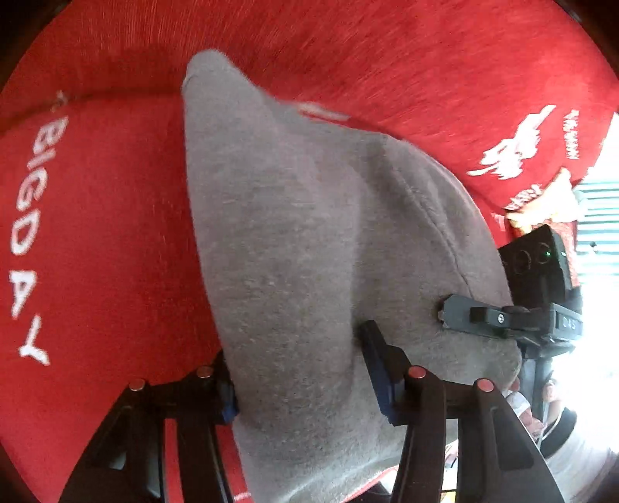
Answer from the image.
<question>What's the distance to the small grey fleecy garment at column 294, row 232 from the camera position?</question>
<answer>10.2 cm.</answer>
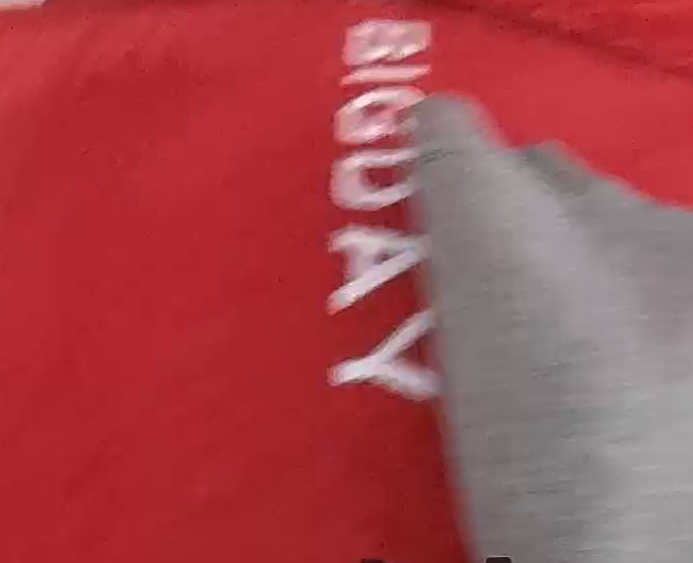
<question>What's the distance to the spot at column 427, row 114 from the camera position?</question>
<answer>23.0 cm.</answer>
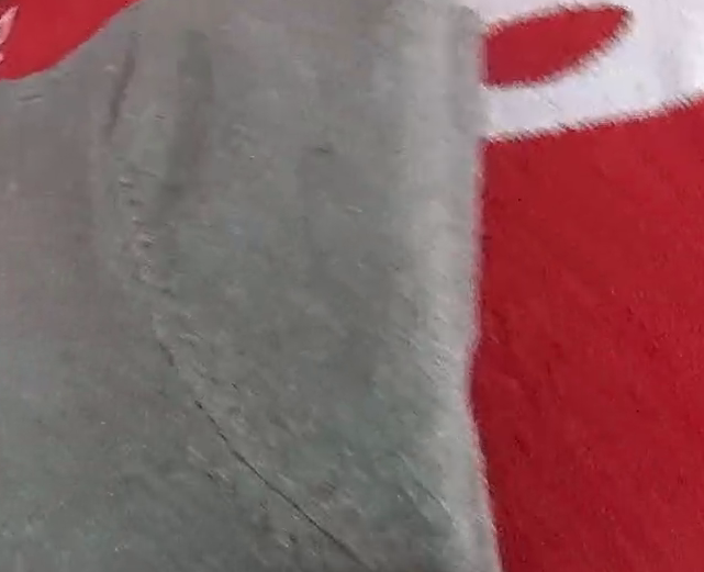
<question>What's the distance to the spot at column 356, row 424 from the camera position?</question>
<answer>12.9 cm.</answer>
